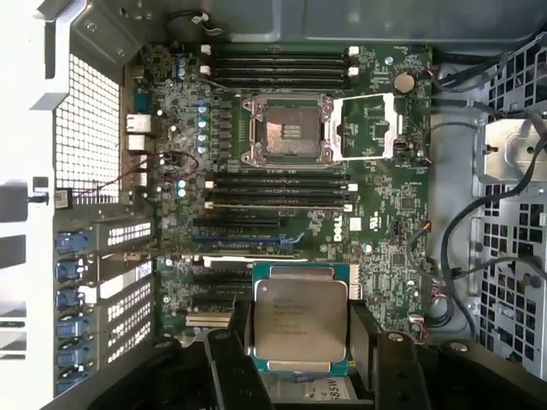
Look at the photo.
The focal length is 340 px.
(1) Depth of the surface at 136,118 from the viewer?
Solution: I'd estimate 32.4 centimeters.
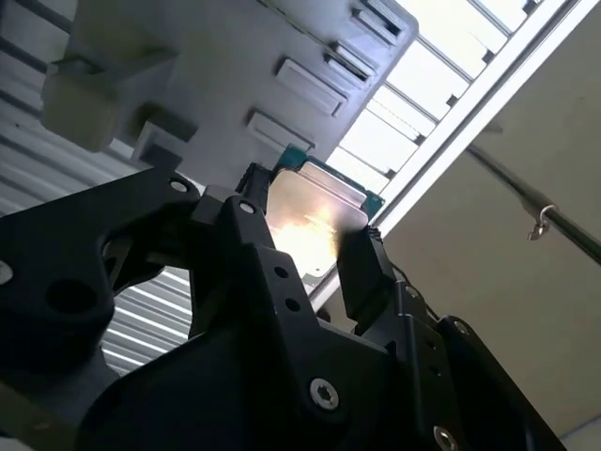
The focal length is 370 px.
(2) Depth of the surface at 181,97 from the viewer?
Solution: I'd estimate 29.8 centimeters.
